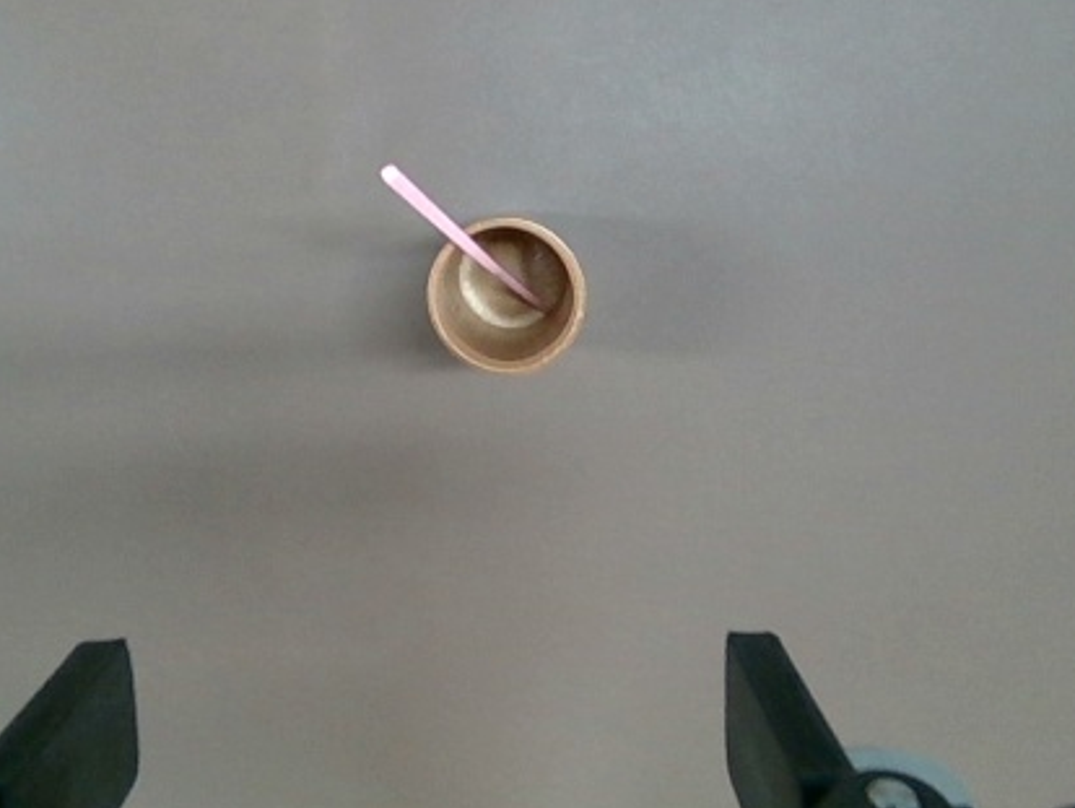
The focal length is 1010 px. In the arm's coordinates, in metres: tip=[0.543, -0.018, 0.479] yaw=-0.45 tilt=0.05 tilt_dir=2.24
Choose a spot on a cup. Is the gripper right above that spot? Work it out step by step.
Cup: at (505, 336)
Spot straight below the gripper: (508, 314)
Gap right in the image ≈ -0.001 m
Gap up in the image ≈ -0.009 m
Image right, in the arm's axes = (cos(yaw), sin(yaw)) = (cos(-0.45), sin(-0.45)) = (0.900, -0.435)
Image up, in the arm's axes = (-sin(yaw), cos(yaw)) = (0.435, 0.900)
Move = gap right × image right + gap up × image up = -0.001 × (0.900, -0.435) + (-0.009) × (0.435, 0.900) = (-0.005, -0.008) m
Goal = tip + move = (0.543, -0.018) + (-0.005, -0.008) = (0.538, -0.026) m
Distance to move = √((-0.005)² + (-0.008)²) = 0.009 m
Lined up (within 0.02 m)? 0.009 < 0.02, so yes
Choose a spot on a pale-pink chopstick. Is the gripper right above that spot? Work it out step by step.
Pale-pink chopstick: at (453, 232)
Spot straight below the gripper: (508, 314)
Gap right in the image ≈ -0.025 m
Gap up in the image ≈ 0.054 m
Image right, in the arm's axes = (cos(yaw), sin(yaw)) = (cos(-0.45), sin(-0.45)) = (0.900, -0.435)
Image up, in the arm's axes = (-sin(yaw), cos(yaw)) = (0.435, 0.900)
Move = gap right × image right + gap up × image up = -0.025 × (0.900, -0.435) + 0.054 × (0.435, 0.900) = (0.001, 0.059) m
Goal = tip + move = (0.543, -0.018) + (0.001, 0.059) = (0.544, 0.041) m
Distance to move = √(0.001² + 0.059²) = 0.059 m
Lined up (within 0.02 m)? 0.059 ≥ 0.02, so no
